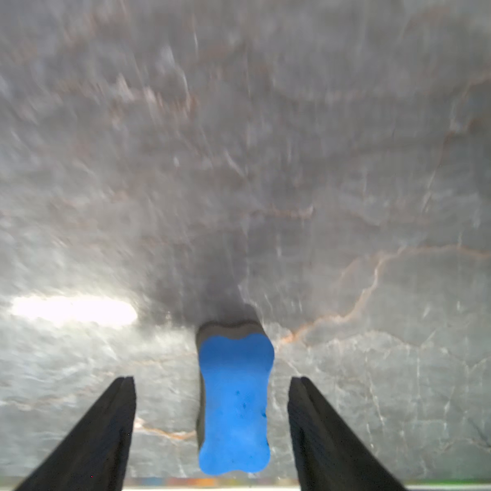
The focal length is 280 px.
TCP lateral offset to the loose blue eraser at 233,404:
right by 0.4 inches
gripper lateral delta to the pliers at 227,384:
no pliers in this image
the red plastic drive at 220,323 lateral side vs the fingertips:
not in frame
